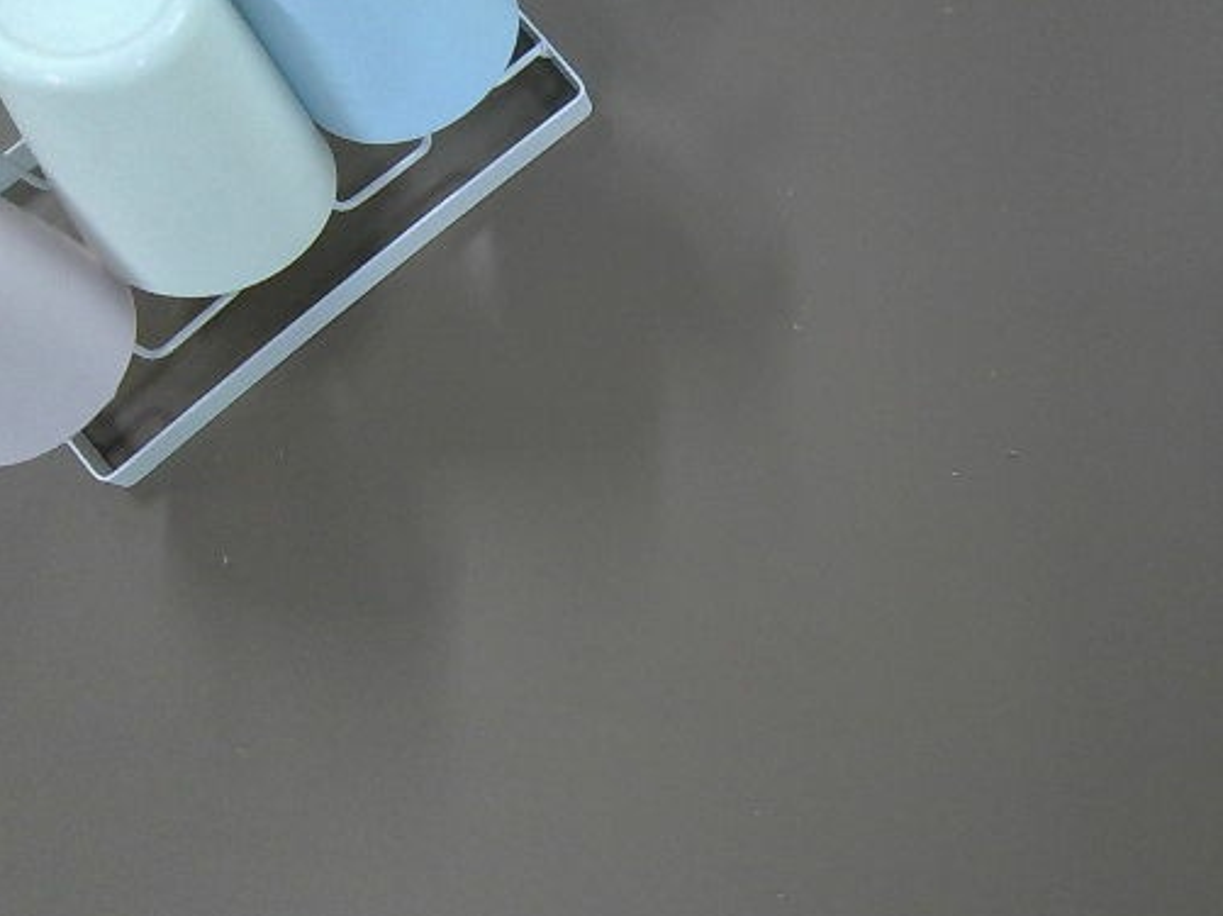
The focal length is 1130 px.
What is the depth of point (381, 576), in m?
0.408
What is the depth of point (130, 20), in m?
0.276
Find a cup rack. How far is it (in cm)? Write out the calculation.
Position in the image: (366, 276)
Edge pixels: (68, 442), (552, 48)
Apparent size = sqrt((552 - 68)**2 + (442 - 48)**2) = 624 px
Real size ~ 23.0 cm
Distance = focal length * real size / apparent size = 1130 * 23.0 / 624 = 41.7 cm
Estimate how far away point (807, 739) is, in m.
0.393
